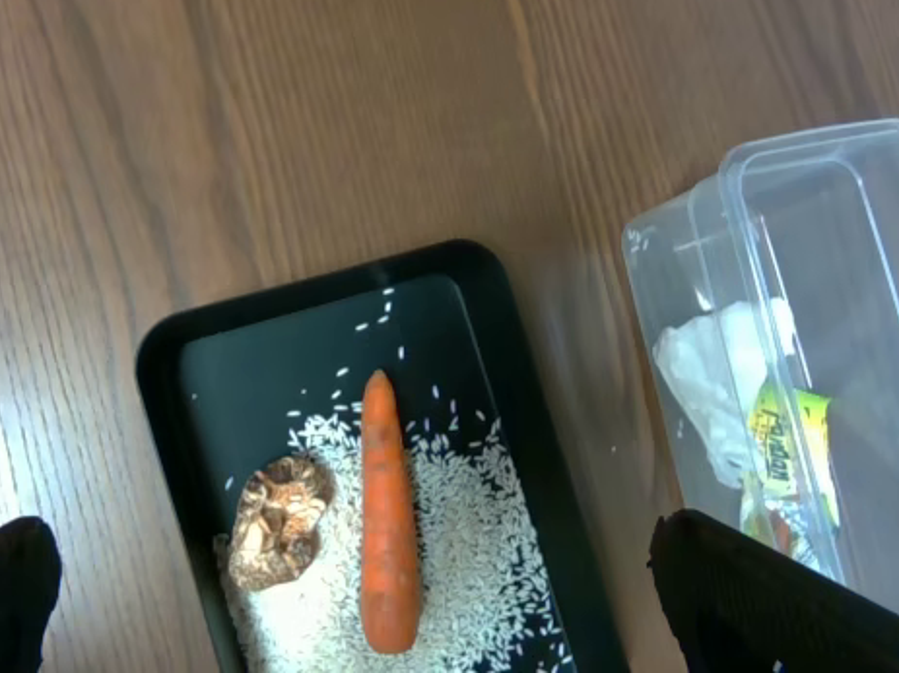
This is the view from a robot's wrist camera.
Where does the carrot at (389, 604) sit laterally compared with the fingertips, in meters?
right: 0.016m

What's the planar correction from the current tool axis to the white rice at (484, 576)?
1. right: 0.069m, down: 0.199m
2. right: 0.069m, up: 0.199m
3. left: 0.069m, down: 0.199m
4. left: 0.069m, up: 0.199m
1

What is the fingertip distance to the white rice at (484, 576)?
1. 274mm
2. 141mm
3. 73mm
1

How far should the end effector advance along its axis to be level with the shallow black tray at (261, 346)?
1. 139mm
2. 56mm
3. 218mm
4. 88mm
3

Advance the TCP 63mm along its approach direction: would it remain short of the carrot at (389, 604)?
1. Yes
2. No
1

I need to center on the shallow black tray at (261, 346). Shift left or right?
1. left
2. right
1

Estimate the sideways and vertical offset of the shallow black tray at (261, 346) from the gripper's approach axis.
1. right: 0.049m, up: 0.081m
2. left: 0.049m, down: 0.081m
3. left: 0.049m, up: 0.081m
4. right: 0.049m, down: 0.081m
2

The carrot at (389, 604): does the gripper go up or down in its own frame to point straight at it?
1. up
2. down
2

